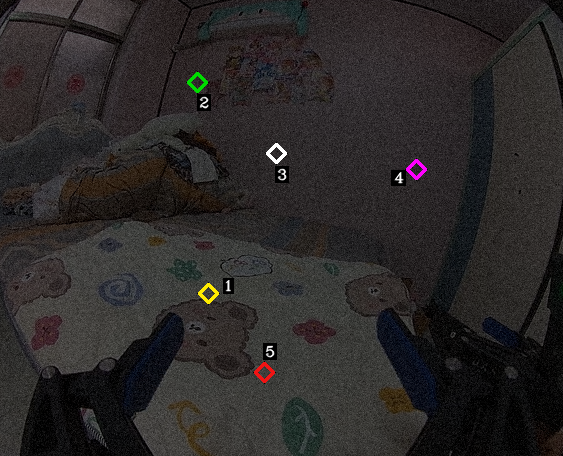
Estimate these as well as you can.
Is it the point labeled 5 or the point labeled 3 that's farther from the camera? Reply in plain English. In terms of distance to the camera, between the point labeled 5 and the point labeled 3 the larger belongs to the point labeled 3.
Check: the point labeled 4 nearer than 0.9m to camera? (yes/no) No.
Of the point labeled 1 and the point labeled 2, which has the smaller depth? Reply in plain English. The point labeled 1 and the point labeled 2 differ in depth, and the closer of them is the point labeled 1.
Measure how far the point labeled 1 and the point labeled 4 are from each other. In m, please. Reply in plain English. The estimated distance from the point labeled 4 to the point labeled 1 is 1.72m.
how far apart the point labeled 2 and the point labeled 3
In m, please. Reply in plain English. The point labeled 2 and the point labeled 3 sit about 1.21m from each other.
